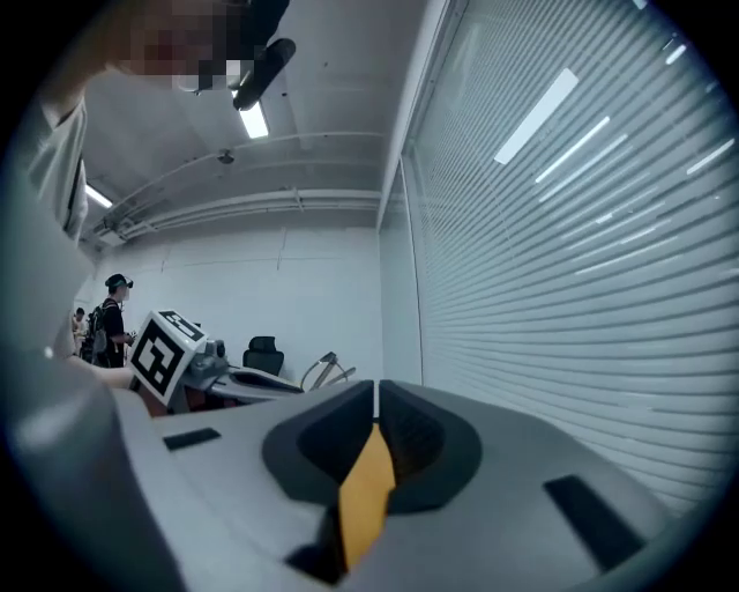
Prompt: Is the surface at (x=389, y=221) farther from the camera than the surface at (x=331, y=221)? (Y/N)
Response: N

